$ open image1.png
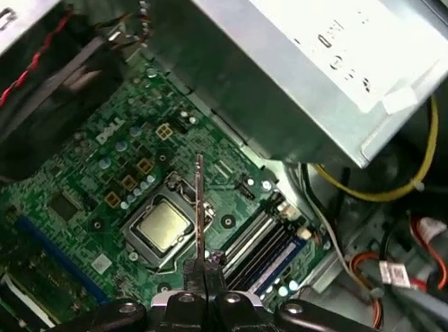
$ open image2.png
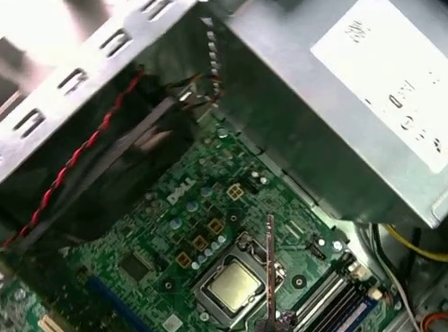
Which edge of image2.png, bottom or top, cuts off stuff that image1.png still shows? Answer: Bottom.
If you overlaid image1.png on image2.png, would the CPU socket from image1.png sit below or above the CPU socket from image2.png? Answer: Above.
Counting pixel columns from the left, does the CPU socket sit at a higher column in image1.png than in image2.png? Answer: No.
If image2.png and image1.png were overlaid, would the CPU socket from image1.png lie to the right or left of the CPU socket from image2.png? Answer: Left.
